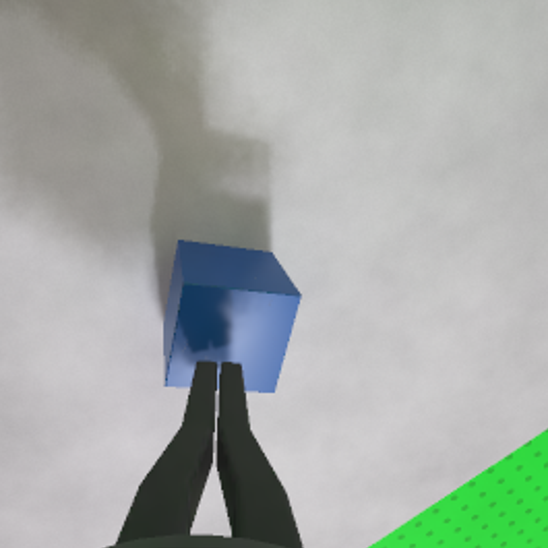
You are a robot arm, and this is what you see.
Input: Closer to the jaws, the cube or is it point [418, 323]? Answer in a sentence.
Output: Looking at the cube and point [418, 323], the one closer to the robot's fingers is the cube.
